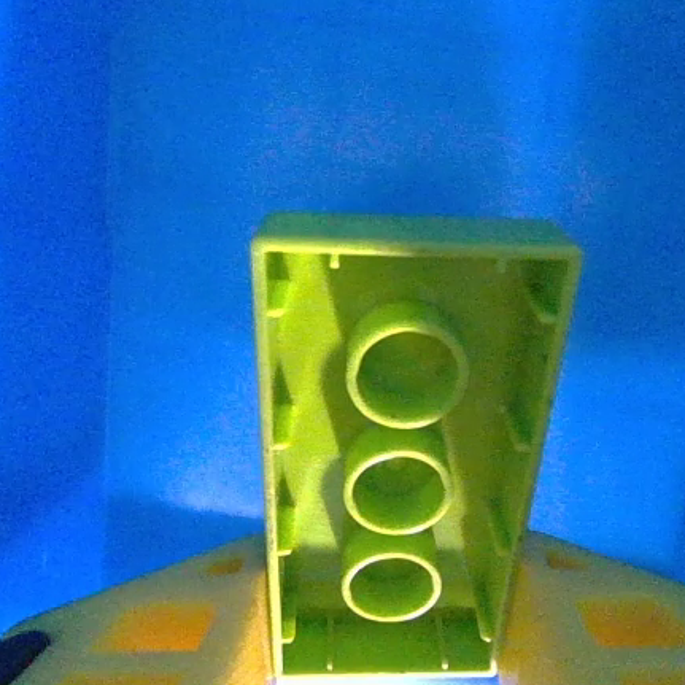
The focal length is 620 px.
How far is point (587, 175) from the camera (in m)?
0.118
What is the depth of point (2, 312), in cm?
9.9
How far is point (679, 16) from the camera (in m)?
0.112
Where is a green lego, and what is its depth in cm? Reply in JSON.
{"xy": [412, 331], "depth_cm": 6.8}
